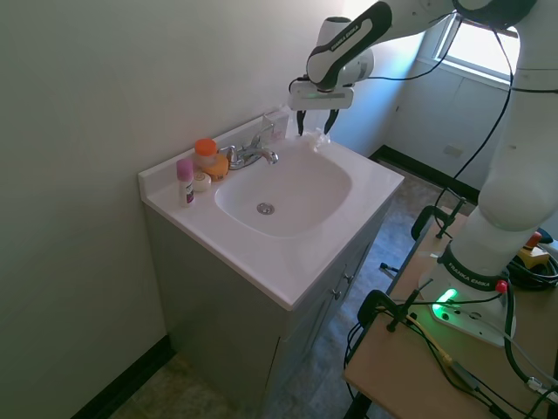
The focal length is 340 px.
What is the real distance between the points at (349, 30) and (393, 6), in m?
0.099
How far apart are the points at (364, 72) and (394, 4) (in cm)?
20.6
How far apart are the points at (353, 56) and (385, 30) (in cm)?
8.6
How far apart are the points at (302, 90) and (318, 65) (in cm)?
17.4
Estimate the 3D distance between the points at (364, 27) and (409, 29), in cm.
8.7
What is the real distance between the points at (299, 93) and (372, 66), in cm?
21.7
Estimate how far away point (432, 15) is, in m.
0.643
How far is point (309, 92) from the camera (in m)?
0.994
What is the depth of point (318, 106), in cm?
103.6
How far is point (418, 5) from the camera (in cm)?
63.6
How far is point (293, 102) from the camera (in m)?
1.003
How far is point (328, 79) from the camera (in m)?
0.815
